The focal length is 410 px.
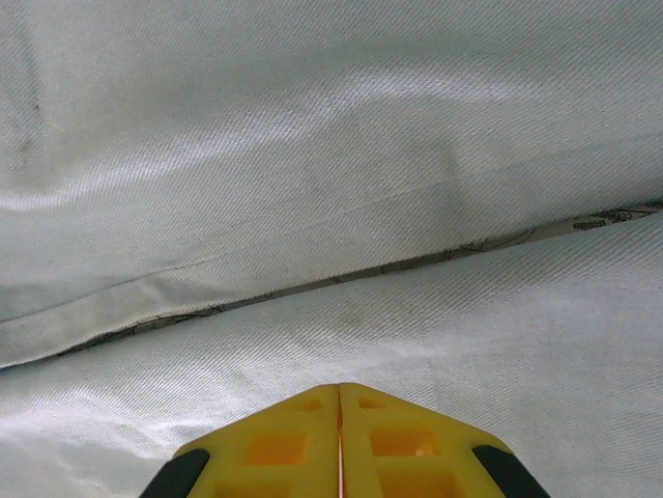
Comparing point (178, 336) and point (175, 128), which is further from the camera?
point (178, 336)

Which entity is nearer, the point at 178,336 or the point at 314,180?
the point at 314,180

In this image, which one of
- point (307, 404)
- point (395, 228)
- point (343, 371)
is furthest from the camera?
point (343, 371)

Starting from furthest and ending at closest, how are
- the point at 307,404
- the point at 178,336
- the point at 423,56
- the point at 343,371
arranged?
1. the point at 178,336
2. the point at 343,371
3. the point at 423,56
4. the point at 307,404

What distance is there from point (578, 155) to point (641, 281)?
1.93 inches

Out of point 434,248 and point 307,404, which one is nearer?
point 307,404

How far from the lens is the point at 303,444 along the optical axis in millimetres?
72

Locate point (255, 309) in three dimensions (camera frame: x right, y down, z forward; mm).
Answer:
(-36, 28, 183)

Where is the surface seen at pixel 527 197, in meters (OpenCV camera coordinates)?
(0.066, -0.017, 0.137)

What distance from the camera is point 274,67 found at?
14.6 cm

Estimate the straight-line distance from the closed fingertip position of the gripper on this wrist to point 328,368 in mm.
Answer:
90

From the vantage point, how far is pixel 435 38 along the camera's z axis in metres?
0.129

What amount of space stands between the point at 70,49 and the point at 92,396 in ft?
0.606

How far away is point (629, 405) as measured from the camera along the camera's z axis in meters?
0.150

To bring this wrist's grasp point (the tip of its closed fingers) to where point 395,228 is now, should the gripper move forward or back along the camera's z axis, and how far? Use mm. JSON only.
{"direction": "forward", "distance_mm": 60}

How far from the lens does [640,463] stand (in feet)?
0.511

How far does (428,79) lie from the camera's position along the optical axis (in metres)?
0.134

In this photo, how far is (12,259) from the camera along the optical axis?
216 mm

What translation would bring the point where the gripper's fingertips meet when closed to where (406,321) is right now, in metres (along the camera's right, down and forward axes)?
(0.028, -0.006, 0.071)

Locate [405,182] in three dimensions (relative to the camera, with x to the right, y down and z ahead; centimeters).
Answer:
(2.6, -2.4, 14.6)

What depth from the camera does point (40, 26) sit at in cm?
16.6

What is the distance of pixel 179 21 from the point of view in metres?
0.150

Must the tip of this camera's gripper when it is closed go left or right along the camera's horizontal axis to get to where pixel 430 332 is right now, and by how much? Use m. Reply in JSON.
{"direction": "right", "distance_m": 0.037}

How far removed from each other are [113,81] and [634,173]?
0.642 ft

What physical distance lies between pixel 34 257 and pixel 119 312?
5.6 centimetres

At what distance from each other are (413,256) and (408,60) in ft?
0.226

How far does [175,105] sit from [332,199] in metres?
0.074
